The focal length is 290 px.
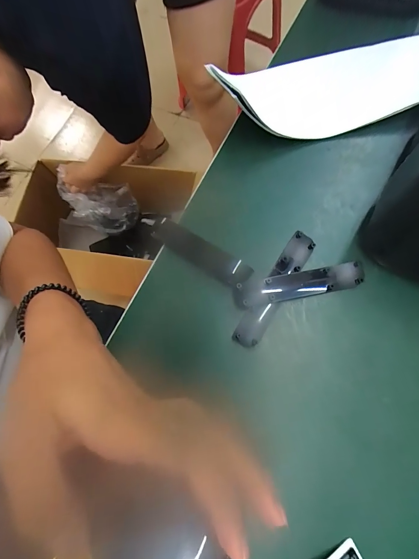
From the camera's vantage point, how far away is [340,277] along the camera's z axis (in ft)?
0.760

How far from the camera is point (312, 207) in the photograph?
335mm

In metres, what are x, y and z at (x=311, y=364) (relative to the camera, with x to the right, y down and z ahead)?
(0.080, 0.067, 0.223)

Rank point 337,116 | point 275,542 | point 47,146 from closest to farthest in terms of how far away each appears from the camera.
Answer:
point 275,542, point 337,116, point 47,146

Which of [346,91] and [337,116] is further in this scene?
[337,116]

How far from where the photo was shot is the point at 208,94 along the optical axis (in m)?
0.735

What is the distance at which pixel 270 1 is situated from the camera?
2.785ft

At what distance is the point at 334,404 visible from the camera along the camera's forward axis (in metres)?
0.213

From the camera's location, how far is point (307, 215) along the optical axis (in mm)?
344

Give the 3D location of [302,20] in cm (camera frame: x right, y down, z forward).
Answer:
(10.1, -28.2, 31.1)

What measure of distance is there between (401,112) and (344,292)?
0.556 ft

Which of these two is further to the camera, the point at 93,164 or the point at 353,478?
the point at 93,164

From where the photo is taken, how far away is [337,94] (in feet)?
1.123

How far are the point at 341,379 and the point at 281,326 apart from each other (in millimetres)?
60

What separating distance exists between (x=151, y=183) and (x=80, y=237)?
0.379 meters

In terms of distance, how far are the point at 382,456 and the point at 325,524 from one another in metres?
0.060

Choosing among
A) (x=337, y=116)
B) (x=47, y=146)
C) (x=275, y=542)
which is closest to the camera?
(x=275, y=542)

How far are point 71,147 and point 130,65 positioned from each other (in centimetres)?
93.2

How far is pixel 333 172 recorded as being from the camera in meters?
0.299

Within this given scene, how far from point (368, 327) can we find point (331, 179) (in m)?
0.166

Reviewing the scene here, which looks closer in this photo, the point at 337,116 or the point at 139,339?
the point at 139,339

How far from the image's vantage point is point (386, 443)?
20.2cm

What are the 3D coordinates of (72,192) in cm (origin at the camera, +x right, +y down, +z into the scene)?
(-44.1, -28.0, 91.6)
